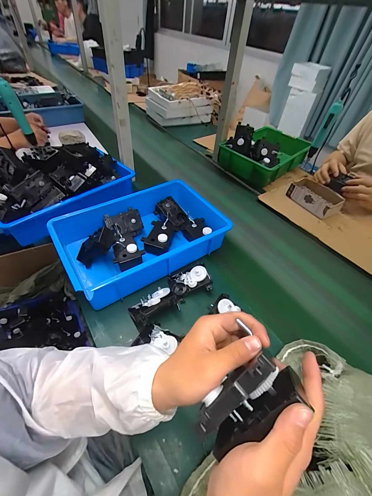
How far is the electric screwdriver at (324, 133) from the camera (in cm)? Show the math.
Edges: (341, 99), (307, 159)
Real span across the line of sight ≈ 25.7 cm
Span in pixels = sqrt((341 - 307)^2 + (159 - 99)^2) = 69 px
Focal length ≈ 220 px
Distance = focal length * real span / span in pixels = 220 * 25.7 / 69 = 81.9 cm
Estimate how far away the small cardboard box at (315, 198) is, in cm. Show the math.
Edges: (291, 183), (338, 212)
Real span across the line of sight ≈ 20.7 cm
Span in pixels = sqrt((338 - 291)^2 + (212 - 183)^2) = 55 px
Distance = focal length * real span / span in pixels = 220 * 20.7 / 55 = 82.8 cm
